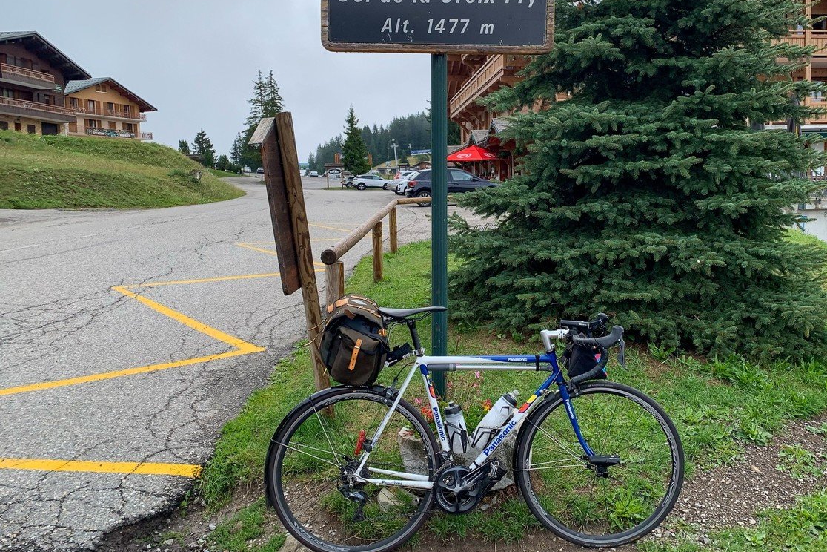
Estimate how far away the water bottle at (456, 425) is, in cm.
299.0
